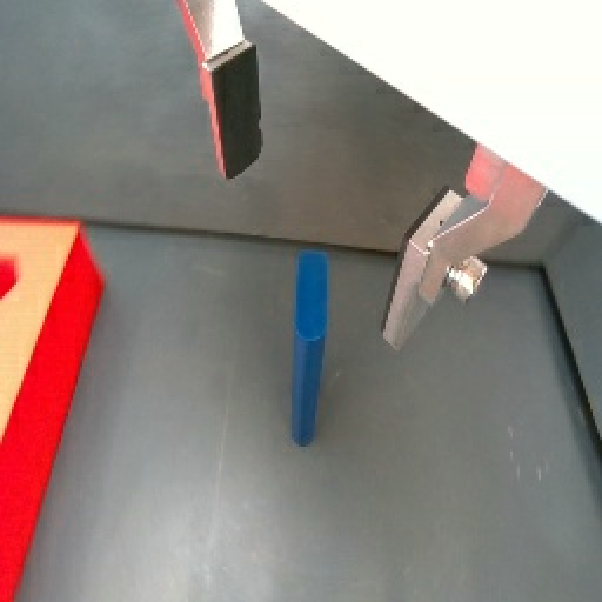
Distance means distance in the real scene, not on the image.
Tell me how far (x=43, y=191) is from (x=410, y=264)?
33.0 centimetres

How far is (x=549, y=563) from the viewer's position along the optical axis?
0.704 ft

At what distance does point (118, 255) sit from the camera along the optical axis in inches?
12.28

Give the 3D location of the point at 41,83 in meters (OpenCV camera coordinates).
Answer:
(-0.209, -0.135, 0.300)

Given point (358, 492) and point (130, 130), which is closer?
point (358, 492)

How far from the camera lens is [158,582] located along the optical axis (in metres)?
0.206

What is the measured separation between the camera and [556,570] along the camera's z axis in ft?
0.699

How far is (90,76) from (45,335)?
171 millimetres

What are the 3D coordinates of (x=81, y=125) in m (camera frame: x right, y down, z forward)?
(-0.178, -0.110, 0.305)

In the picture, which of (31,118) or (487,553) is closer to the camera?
(487,553)

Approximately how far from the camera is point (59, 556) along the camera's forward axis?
21.0 cm

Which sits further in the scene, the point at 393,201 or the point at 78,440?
the point at 393,201

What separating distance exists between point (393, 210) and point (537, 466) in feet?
0.563

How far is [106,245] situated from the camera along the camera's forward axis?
0.316m

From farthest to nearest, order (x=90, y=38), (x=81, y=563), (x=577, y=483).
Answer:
(x=90, y=38) → (x=577, y=483) → (x=81, y=563)

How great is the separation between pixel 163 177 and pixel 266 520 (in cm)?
22.0

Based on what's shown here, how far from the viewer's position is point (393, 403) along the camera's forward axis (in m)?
0.258

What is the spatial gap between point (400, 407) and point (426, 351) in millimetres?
43

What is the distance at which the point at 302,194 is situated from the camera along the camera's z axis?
30.6cm

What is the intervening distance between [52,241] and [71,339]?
0.053 m

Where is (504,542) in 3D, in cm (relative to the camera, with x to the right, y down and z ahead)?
(12.7, 10.9, 21.9)

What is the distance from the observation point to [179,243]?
0.319 metres

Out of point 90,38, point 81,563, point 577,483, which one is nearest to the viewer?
point 81,563
